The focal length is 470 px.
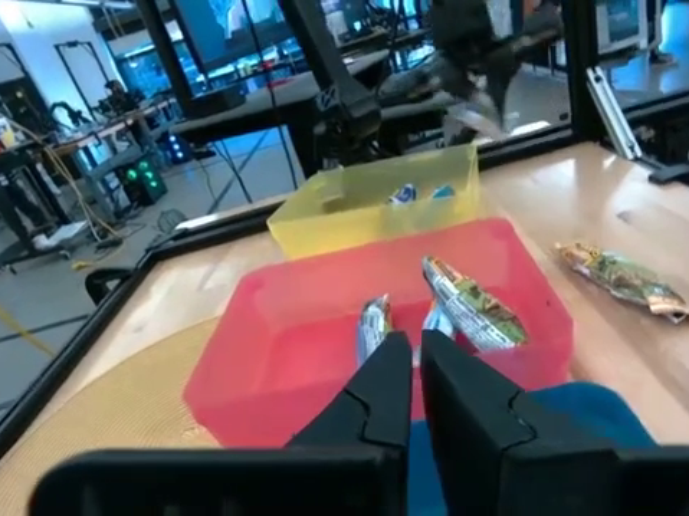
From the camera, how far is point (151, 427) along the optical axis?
0.414 m

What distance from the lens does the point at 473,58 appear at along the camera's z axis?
19.02 inches

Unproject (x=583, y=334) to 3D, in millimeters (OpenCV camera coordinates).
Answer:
(185, 59, 349)

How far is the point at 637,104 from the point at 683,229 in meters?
0.387

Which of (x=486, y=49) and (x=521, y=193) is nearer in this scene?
(x=486, y=49)

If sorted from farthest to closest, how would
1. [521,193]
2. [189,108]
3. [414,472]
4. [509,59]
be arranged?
[189,108], [521,193], [509,59], [414,472]

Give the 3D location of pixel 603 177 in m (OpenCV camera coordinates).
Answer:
(0.334, -0.104, 0.583)

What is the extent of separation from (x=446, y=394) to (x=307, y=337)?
388 mm

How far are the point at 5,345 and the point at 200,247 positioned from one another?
9.991ft

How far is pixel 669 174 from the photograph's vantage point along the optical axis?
523 mm

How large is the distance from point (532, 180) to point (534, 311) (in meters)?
0.345

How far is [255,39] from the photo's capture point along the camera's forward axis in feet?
3.893

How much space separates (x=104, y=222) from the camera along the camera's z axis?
4745 mm

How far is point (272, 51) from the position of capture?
48.41 inches

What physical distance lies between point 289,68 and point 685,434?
1.216 metres

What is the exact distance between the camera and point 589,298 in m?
0.385

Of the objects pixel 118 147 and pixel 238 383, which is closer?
pixel 238 383

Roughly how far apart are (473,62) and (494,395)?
48.6 centimetres

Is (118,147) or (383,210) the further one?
(118,147)

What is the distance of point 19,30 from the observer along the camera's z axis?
4.717m

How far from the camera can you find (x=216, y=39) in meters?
1.191

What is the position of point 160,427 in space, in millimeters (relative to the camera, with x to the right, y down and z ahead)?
(-160, 148, 410)

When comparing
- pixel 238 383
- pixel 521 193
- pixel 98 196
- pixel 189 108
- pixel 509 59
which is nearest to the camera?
pixel 238 383
